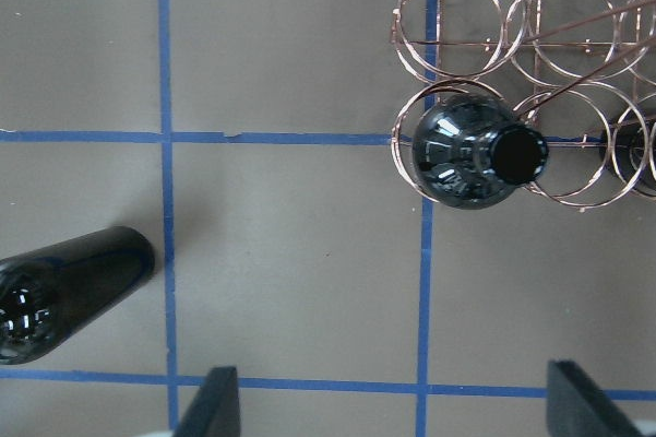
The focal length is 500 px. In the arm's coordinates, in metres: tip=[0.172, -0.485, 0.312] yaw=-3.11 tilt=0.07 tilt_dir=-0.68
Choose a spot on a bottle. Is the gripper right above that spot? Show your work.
Bottle: pixel (57, 286)
Spot straight below the gripper: (383, 234)
Offset right in the picture: about -0.222 m
Offset up in the picture: about -0.014 m
Picture right, in the arm's axes = (cos(yaw), sin(yaw)) = (cos(-3.11), sin(-3.11)) = (-1.000, -0.032)
Picture up, in the arm's axes = (-sin(yaw), cos(yaw)) = (0.032, -1.000)
Move = offset right * picture right + offset up * picture up = -0.222 * (-1.000, -0.032) + (-0.014) * (0.032, -1.000) = (0.222, 0.021) m
New position = tip + move = (0.172, -0.485) + (0.222, 0.021) = (0.394, -0.464) m
Length of the move = sqrt(0.222^2 + 0.021^2) = 0.223 m
Lined up (within 0.02 m)? 0.223 >= 0.02, so no
